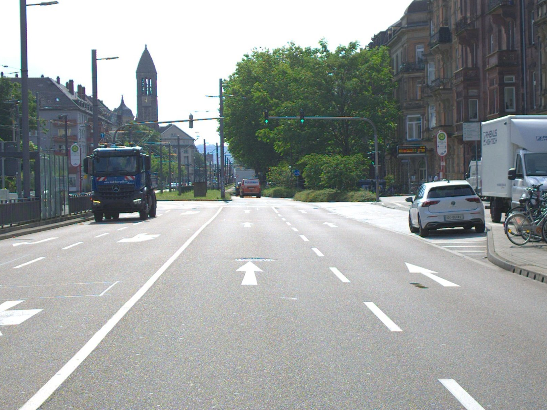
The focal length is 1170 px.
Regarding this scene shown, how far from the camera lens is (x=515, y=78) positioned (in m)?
69.2

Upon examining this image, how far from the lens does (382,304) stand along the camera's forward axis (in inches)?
610

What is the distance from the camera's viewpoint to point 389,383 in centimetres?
934

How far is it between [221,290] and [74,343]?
18.4 ft

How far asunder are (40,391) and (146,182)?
147 ft

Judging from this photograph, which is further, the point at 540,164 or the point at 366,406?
the point at 540,164

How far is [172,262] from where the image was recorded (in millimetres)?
22846

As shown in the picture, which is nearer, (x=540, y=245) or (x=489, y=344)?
(x=489, y=344)

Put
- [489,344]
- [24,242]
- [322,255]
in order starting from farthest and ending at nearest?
[24,242]
[322,255]
[489,344]

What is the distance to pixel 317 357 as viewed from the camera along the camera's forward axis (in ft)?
35.2

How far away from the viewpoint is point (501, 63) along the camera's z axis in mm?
70194

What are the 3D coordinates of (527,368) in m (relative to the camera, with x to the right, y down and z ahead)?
(2.19, 1.40, 10.13)

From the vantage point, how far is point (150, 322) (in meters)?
13.2

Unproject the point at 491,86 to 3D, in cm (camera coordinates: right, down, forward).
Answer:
(1466, -796, 7912)

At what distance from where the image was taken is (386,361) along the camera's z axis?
1046cm

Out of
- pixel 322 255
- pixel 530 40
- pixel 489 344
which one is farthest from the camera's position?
pixel 530 40

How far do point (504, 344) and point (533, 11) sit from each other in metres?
58.6

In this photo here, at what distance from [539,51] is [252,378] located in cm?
5956

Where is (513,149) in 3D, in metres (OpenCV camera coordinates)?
(7.18, -1.65, 35.18)

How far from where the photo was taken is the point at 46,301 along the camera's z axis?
1620 cm

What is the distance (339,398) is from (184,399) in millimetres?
1169

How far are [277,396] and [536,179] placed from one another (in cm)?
2577
